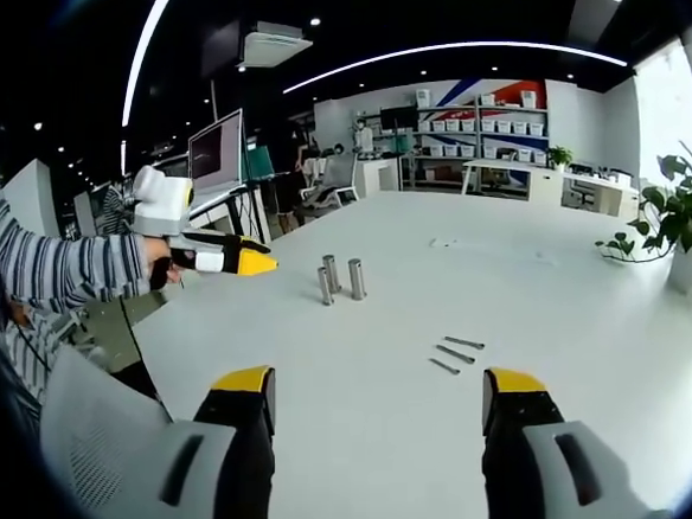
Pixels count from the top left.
1. How much is the distance from the spot at (532, 161) to the spot at (177, 140)?
(A) 23.9 feet
(B) 11.4 feet
(A)
2. Roughly how much farther back than the spot at (218, 152) is the spot at (532, 161)?
(A) 9.6 feet
(B) 14.8 feet
(C) 6.3 feet
(D) 22.7 feet
(A)
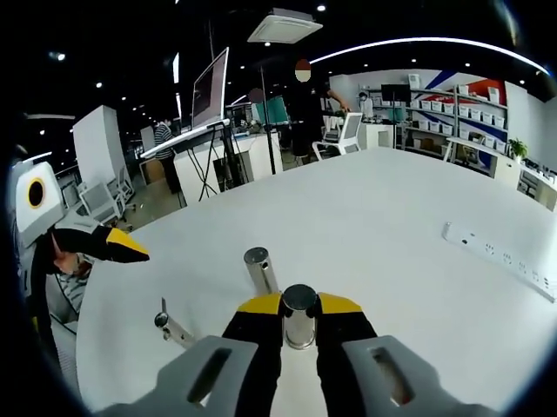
3. How much is the distance from the spot at (370, 81) to the spot at (273, 85)?
(A) 15.2 feet
(B) 7.9 feet
(C) 29.1 feet
(A)
4. Roughly how much farther back than the spot at (175, 142) is the spot at (386, 168)?
(A) 1.4 feet
(B) 0.8 feet
(C) 2.6 feet
(D) 0.4 feet
(D)
